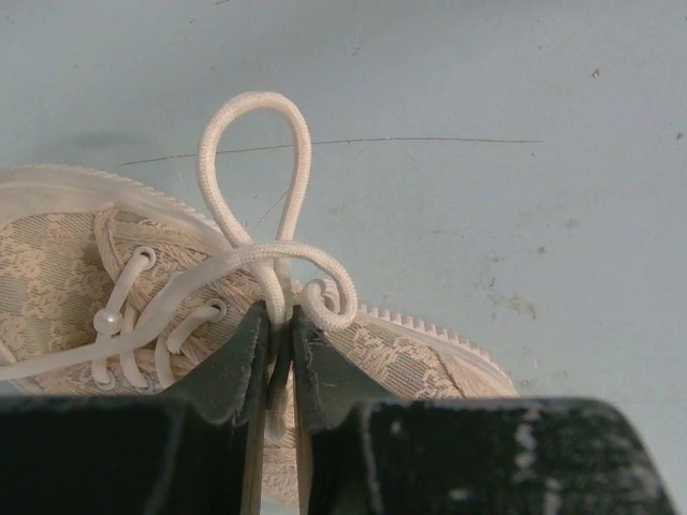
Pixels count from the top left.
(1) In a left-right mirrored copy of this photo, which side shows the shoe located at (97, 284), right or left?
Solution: right
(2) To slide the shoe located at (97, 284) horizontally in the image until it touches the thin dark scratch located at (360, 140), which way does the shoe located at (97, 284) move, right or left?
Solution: right
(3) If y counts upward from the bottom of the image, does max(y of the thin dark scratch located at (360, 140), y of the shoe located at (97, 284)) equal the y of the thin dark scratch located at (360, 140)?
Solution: yes
